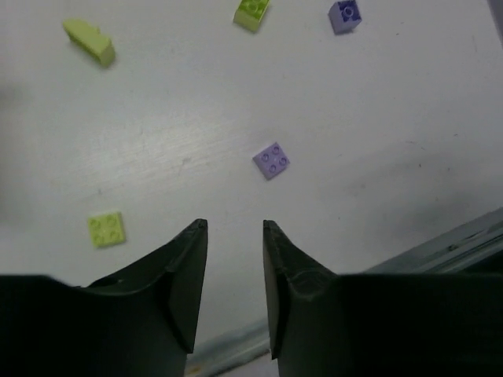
Operator: Could you tell me how far to the left or right the yellow-green lego near 86,35 is from the fingers in cm? A rough figure will do.
Robot: 16 to the left
Operator: Give the horizontal offset in the image from the fingertips to the lavender brick near 271,160. Measure in cm. A rough figure will do.
Robot: 4 to the right
Operator: what's the side-to-side gap from the fingers to the yellow-green brick near 250,12
Measure in cm. A rough figure will do.
Robot: 1 to the right
Operator: How far must the jaws travel forward to reach the level of the yellow-green brick near 250,12 in cm? A rough figure will do.
Robot: 33
Operator: Tell me the distance from the camera to the lavender brick near 271,160. Measure in cm. A rough figure will do.
Robot: 37
Operator: What is the remaining forward travel for the fingers to reach the yellow-green lego near 86,35 in cm? A rough figure will do.
Robot: 25
